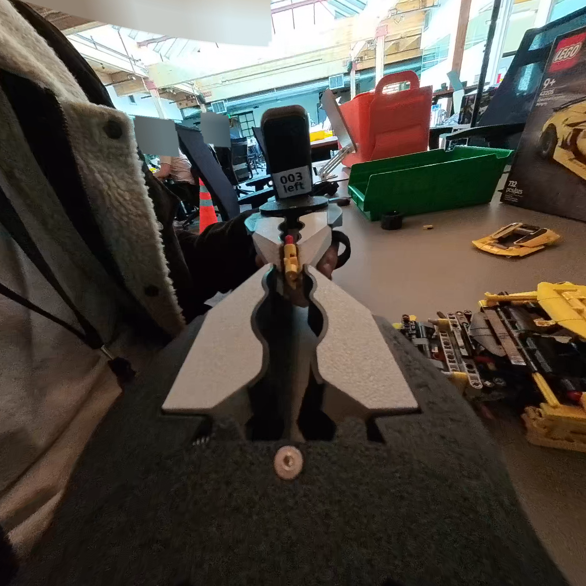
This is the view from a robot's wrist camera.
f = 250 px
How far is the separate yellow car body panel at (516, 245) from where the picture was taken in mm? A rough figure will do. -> 368
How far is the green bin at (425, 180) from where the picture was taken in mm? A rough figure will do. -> 516
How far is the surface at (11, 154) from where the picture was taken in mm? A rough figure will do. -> 178
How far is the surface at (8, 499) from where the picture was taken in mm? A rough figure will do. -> 161
